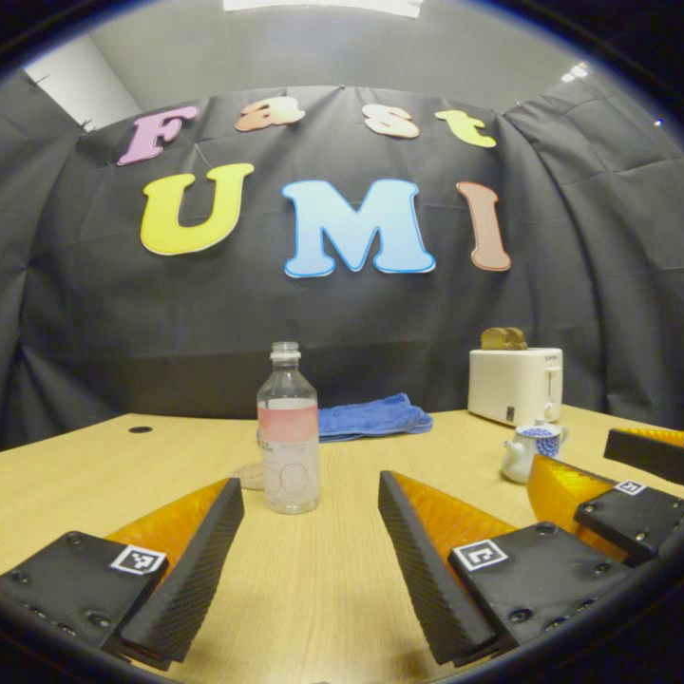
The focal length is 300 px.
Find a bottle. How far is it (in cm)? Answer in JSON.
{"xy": [286, 400], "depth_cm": 29.2}
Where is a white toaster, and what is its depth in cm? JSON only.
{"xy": [514, 376], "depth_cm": 48.9}
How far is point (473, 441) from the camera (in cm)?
46.8
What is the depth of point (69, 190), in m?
0.756
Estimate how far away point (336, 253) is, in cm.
72.6
